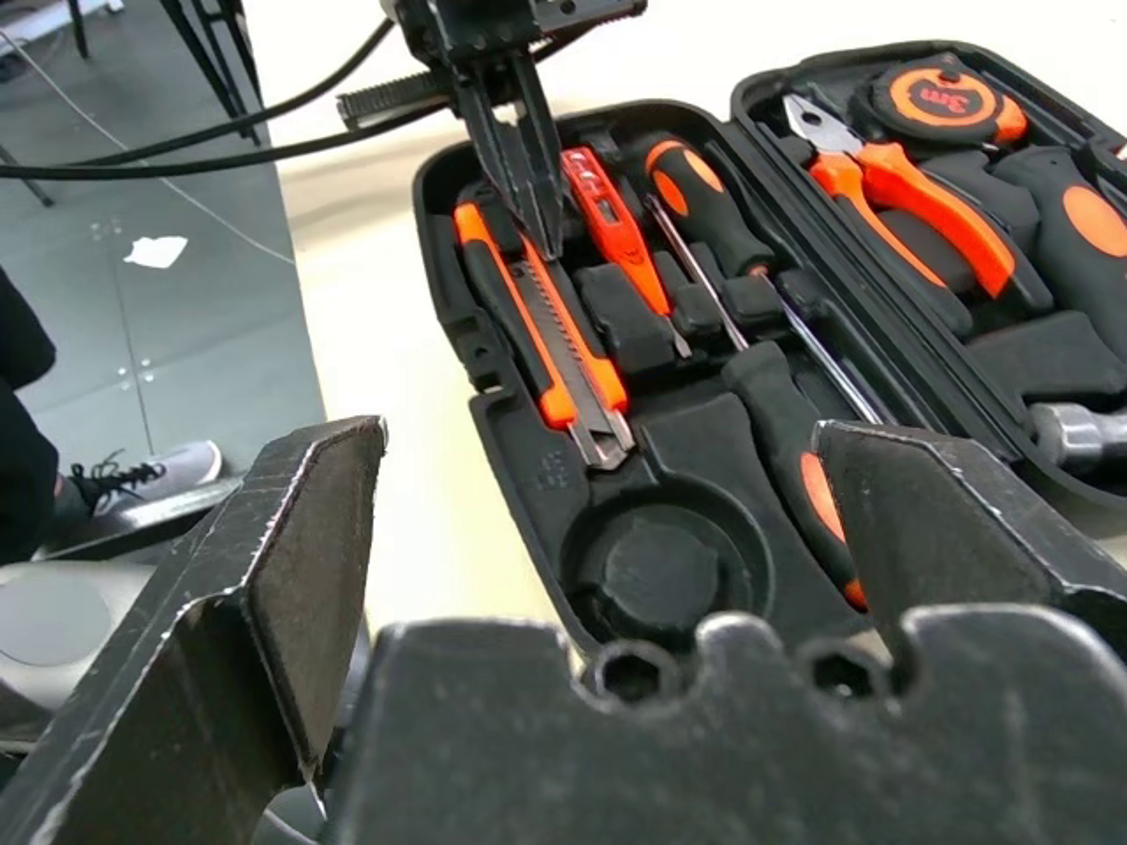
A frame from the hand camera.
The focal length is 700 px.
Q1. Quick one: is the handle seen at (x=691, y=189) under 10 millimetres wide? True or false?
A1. false

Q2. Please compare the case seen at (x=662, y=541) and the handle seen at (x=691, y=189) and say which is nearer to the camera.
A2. case

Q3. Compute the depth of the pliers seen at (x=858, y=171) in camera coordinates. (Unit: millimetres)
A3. 277

